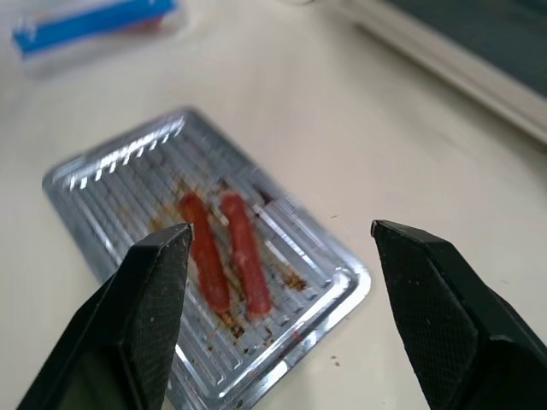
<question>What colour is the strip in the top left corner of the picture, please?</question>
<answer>Blue</answer>
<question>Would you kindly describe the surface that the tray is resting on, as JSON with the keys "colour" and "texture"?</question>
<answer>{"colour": "cream", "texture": "smooth"}</answer>
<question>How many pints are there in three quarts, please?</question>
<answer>6 pints</answer>
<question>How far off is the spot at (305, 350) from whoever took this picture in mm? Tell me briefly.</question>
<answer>191 millimeters, roughly.</answer>
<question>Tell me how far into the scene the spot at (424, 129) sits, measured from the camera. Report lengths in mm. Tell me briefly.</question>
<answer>Approximately 274 millimeters.</answer>
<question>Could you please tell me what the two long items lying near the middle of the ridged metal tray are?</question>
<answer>Sausages</answer>
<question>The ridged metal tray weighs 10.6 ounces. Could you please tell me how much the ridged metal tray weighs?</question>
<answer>10.6 ounces</answer>
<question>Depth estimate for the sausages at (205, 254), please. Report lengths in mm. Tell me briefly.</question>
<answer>Roughly 217 millimeters.</answer>
